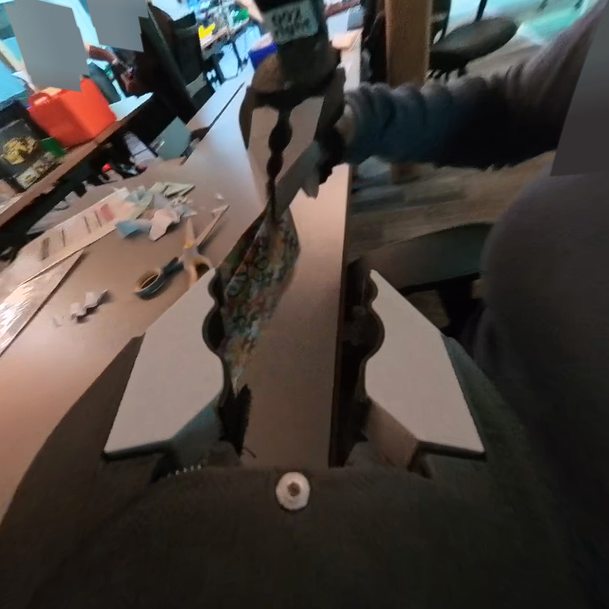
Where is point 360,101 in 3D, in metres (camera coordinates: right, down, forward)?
(0.059, -0.214, 0.294)

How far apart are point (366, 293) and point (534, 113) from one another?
1.104ft

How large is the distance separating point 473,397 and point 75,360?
45.6 centimetres

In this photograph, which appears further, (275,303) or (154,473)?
(275,303)

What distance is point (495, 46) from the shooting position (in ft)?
5.219

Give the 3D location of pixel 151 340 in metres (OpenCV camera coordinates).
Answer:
(-0.049, 0.011, 0.088)

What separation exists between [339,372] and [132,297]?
0.338m

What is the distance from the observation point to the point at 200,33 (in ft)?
12.505

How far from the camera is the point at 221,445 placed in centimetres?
7.0

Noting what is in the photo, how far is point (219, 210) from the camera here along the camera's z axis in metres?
0.502

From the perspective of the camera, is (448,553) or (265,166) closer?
(448,553)

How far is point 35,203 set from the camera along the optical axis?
1639 mm

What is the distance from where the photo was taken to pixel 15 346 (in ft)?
1.363

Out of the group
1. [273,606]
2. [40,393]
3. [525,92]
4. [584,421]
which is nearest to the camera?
[273,606]

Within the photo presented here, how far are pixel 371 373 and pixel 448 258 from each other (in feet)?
1.175

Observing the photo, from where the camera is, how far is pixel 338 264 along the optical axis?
34.6 cm

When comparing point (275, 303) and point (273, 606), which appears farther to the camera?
point (275, 303)

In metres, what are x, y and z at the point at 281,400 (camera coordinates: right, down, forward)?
(-0.022, 0.089, 0.259)

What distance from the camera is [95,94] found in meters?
1.976

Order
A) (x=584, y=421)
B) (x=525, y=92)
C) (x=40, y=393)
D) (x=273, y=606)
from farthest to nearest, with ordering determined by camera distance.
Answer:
(x=40, y=393), (x=525, y=92), (x=584, y=421), (x=273, y=606)

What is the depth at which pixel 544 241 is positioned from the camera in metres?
0.203

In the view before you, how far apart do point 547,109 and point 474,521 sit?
0.394m

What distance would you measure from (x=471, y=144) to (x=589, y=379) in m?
0.311
